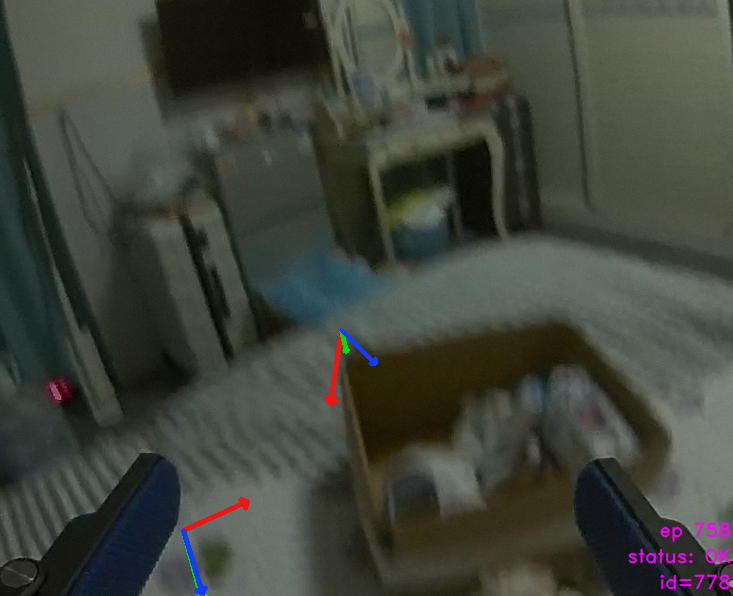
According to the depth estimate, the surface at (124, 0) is five feet from the camera.
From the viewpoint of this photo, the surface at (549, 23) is seven feet away.
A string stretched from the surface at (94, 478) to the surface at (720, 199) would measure eight feet.
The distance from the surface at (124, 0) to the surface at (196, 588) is seven feet.
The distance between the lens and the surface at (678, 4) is six feet.
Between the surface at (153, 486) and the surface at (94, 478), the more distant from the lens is the surface at (94, 478).
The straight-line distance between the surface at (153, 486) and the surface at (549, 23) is nine feet.
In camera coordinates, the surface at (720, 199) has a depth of six feet.
